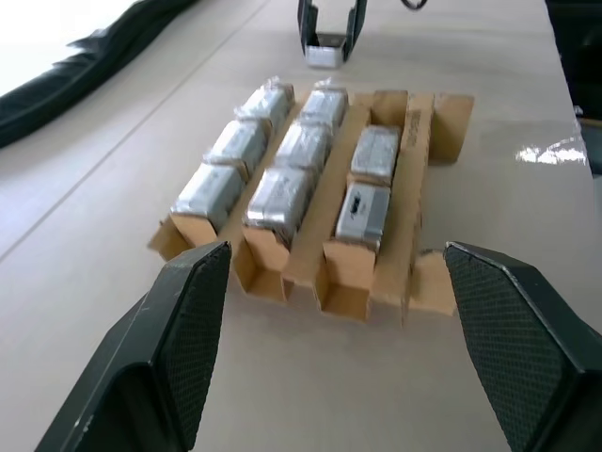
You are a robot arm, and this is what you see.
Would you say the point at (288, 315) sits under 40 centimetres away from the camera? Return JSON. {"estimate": true}
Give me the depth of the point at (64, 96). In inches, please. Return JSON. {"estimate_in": 15.2}
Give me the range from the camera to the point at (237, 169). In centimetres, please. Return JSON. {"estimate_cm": 22.9}
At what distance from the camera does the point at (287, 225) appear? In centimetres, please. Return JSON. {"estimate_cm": 19.0}
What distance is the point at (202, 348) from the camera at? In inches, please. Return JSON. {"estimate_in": 3.0}
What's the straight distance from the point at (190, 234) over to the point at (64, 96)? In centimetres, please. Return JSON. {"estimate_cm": 29.3}
